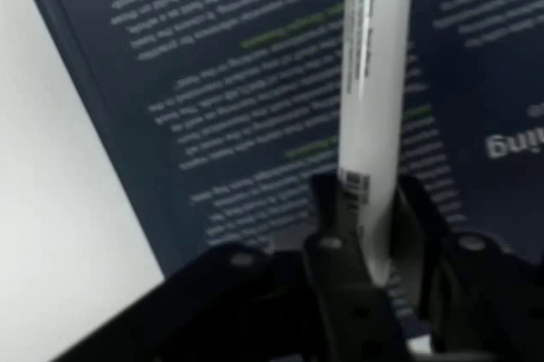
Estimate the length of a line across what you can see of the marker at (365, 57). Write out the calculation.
True span ≈ 1.5 cm
Edges: (343, 56), (405, 60)
Span in pixels = √((405 - 343)² + (60 - 56)²) = 62 px
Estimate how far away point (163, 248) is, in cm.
21.3
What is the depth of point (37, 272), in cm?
27.2
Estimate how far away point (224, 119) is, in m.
0.196
